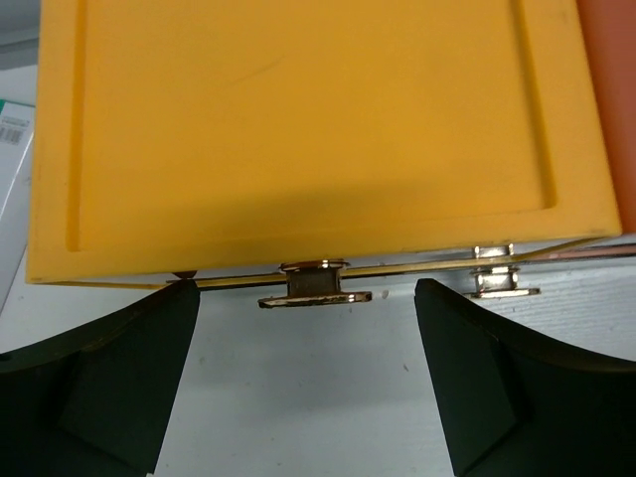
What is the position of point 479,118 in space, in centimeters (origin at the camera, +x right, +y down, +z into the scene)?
(3.8, -3.0, 9.4)

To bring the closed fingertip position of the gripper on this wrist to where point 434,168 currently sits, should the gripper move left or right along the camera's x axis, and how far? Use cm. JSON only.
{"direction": "right", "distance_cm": 3.3}

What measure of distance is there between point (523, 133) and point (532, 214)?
20 mm

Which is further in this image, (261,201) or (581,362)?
(261,201)

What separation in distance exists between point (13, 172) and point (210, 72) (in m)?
0.254

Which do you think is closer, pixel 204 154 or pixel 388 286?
pixel 204 154

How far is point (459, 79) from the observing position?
96 mm

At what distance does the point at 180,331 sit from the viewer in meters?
0.131

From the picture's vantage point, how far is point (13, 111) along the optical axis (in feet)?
0.938

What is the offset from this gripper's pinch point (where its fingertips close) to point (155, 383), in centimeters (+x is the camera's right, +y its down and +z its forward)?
(-4.2, 2.4, -3.8)

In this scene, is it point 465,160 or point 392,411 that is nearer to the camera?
point 465,160

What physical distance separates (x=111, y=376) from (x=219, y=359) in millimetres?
169

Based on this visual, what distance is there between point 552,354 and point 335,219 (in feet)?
0.174

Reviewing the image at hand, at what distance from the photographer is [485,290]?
0.226 m

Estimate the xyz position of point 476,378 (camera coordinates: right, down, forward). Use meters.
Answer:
(0.037, 0.032, 0.091)

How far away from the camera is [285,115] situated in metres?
0.100

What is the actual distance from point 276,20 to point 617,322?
0.240 meters

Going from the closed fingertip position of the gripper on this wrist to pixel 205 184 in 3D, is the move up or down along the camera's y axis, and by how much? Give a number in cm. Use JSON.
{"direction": "up", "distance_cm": 3.2}

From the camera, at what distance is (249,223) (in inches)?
3.82

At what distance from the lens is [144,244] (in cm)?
10.0

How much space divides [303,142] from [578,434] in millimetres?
80

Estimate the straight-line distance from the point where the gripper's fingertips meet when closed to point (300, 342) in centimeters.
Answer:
10.6

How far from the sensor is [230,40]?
108mm

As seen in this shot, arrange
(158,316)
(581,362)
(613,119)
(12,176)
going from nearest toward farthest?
(581,362) → (613,119) → (158,316) → (12,176)

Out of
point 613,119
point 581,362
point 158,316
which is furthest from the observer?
point 158,316

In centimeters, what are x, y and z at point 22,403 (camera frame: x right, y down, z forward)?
(-4.9, 2.6, 6.3)

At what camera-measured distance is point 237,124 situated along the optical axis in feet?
0.332
